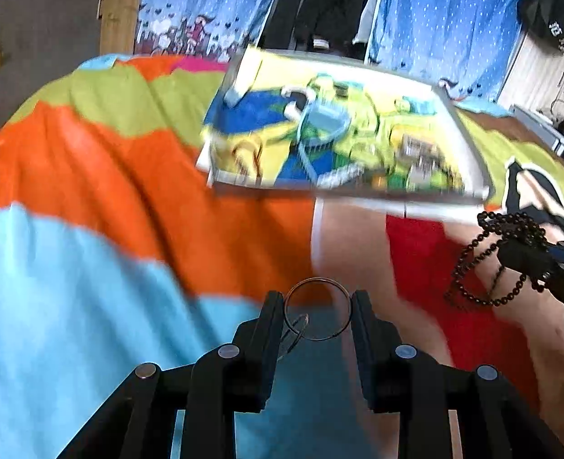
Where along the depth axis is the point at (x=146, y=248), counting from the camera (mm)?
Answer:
That's 196 mm.
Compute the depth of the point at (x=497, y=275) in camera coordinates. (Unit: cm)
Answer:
Close to 25.4 cm.
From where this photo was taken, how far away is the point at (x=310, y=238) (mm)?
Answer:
Depth: 270 mm.
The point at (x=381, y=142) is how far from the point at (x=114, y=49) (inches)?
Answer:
Close to 61.5 in.
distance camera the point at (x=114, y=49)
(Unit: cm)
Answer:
The camera is 107.5 cm from the point at (x=114, y=49).
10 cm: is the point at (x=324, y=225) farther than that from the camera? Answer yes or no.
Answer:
yes
